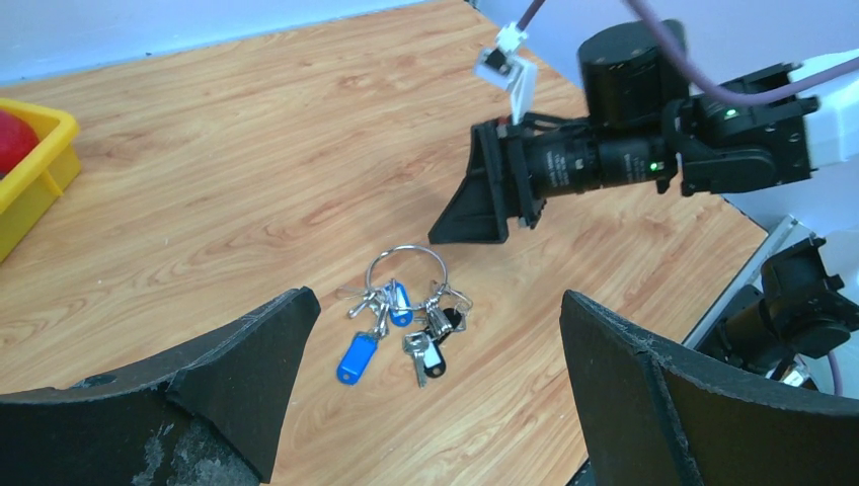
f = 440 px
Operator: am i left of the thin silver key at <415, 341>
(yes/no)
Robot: No
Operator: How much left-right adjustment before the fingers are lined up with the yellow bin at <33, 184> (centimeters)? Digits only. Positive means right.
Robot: -36.4
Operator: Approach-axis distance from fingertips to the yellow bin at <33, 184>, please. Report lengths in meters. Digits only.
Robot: 0.208
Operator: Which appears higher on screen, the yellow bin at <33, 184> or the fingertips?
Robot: The yellow bin at <33, 184>
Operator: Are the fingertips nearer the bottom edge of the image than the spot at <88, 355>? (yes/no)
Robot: No
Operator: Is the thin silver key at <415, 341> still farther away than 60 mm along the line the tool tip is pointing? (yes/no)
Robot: Yes
